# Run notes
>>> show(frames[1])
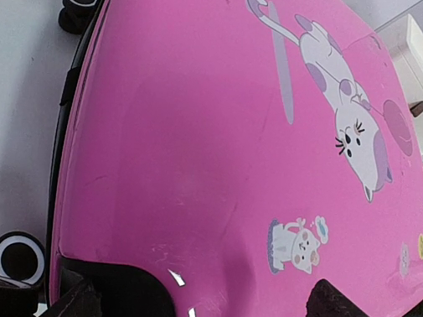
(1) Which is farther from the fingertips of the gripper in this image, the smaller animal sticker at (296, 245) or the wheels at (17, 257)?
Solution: wheels
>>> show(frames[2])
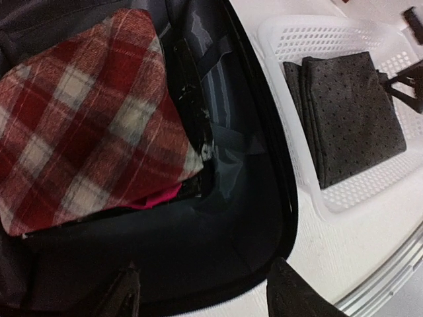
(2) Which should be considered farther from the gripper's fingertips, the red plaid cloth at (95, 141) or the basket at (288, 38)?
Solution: basket
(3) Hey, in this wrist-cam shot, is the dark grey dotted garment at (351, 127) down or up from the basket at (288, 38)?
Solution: down
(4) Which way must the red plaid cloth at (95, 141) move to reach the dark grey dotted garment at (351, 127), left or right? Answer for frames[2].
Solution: right
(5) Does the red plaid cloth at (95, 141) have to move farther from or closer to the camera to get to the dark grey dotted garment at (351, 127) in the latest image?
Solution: farther
